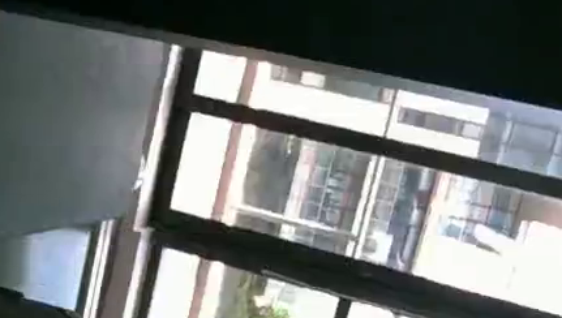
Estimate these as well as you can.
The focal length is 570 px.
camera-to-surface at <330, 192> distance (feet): 8.8
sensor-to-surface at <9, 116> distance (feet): 1.4
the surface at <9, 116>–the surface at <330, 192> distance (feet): 7.6
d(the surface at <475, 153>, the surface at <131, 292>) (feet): 5.5
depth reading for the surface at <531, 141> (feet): 8.4
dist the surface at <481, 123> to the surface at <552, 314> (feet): 2.9
